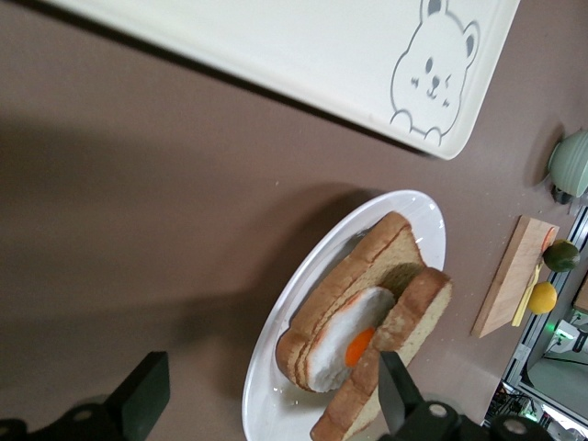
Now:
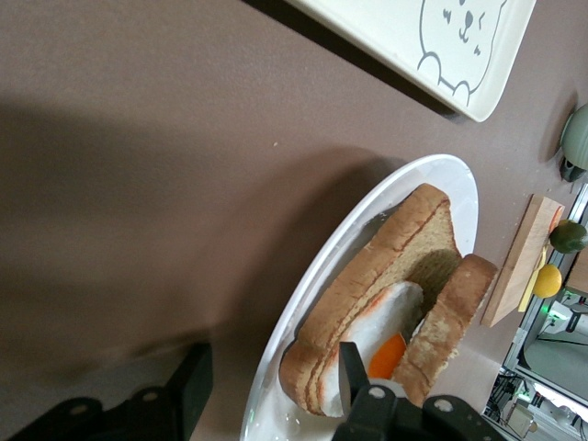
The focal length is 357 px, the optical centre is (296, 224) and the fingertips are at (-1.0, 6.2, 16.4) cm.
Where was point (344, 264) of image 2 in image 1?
[329, 271]
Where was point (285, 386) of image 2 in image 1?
[279, 363]
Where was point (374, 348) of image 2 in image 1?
[350, 338]
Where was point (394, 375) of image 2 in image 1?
[361, 357]
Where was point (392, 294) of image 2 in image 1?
[365, 296]
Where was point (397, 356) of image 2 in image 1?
[366, 344]
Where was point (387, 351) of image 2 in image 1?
[360, 340]
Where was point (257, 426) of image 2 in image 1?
[256, 395]
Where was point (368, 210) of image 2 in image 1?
[345, 231]
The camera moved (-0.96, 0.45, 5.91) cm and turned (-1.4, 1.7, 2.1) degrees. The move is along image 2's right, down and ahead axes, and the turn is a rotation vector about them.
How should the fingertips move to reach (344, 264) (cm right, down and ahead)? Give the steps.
Same point in image 1: (329, 271)
Lens distortion: small
Without the rotation = (329, 271) rotated by (1.4, -1.7, -2.1) degrees = (320, 261)
Shift in x = 320 − 344 = -24 px
Pixels from centre = 320 − 296 = 24 px
Depth = (focal length × move right − pixels from centre × move ahead) / shift = (357 × (-0.96) − 24 × 5.91) / (-24) = (-342.72 − 141.84) / (-24) = -484.56 / (-24) = 20.2 cm
Right of the camera = (x − centre x) × depth / focal length = (344 − 296) × 20.2 / 357 = 2.7 cm
Down from the camera = (y − centre y) × depth / focal length = (264 − 224) × 20.2 / 357 = 2.3 cm
Offset = (right, down, depth) − fingertips = (2.7, 2.3, 20.2) − (-1.0, 6.2, 16.4) = (3.7, -3.9, 3.8) cm
Would the fingertips close on that exact spot? no
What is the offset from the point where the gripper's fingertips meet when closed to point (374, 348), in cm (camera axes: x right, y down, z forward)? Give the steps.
Same point in image 1: (350, 338)
Lens distortion: small
Without the rotation = (350, 338) rotated by (1.4, -1.7, -2.1) degrees = (343, 326)
Shift in x = 343 − 374 = -31 px
Pixels from centre = 343 − 296 = 47 px
Depth = (focal length × move right − pixels from centre × move ahead) / shift = (357 × (-0.96) − 47 × 5.91) / (-31) = (-342.72 − 277.77) / (-31) = -620.49 / (-31) = 20.0 cm
Right of the camera = (x − centre x) × depth / focal length = (374 − 296) × 20.0 / 357 = 4.4 cm
Down from the camera = (y − centre y) × depth / focal length = (348 − 224) × 20.0 / 357 = 6.9 cm
Offset = (right, down, depth) − fingertips = (4.4, 6.9, 20.0) − (-1.0, 6.2, 16.4) = (5.4, 0.7, 3.6) cm
Would the fingertips close on that exact spot? no
